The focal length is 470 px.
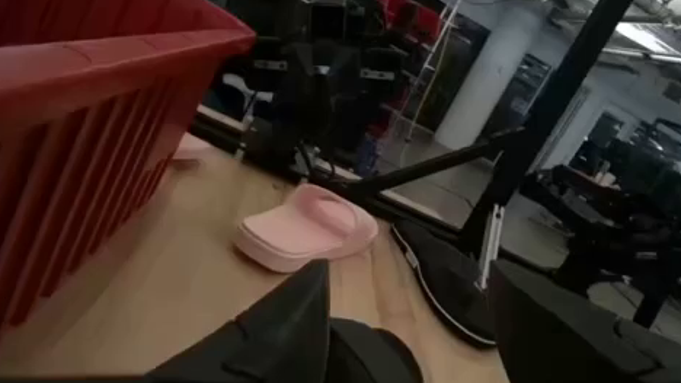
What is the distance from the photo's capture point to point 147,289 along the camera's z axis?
1.257 feet

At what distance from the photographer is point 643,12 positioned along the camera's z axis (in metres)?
5.314

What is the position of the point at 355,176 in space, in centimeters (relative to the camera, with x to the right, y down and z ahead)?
(2.9, -2.6, 87.3)

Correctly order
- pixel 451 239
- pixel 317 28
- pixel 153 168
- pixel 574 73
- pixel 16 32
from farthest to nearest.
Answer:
1. pixel 451 239
2. pixel 574 73
3. pixel 317 28
4. pixel 16 32
5. pixel 153 168

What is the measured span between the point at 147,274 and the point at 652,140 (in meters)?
6.591

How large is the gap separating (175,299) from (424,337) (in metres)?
0.272

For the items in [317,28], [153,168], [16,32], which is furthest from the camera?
[317,28]

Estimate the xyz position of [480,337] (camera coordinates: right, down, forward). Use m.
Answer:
(0.165, 0.171, 0.538)

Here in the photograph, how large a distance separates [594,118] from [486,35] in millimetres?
1748

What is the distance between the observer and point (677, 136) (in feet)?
17.991

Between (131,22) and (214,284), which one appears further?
(131,22)

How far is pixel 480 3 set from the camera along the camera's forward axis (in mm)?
5828

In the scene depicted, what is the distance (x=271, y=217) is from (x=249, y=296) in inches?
5.13

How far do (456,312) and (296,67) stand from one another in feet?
1.156

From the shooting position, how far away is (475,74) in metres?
6.116

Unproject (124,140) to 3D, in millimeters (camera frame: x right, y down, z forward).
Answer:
(-130, -31, 292)

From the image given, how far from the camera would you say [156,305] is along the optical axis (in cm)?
37.2

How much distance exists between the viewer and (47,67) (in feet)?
0.463

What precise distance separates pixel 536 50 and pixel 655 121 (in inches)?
68.05

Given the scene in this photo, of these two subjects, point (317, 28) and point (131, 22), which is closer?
point (131, 22)

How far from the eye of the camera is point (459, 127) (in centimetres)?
629.9

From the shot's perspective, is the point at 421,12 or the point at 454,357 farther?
the point at 421,12

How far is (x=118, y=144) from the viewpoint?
0.281 m
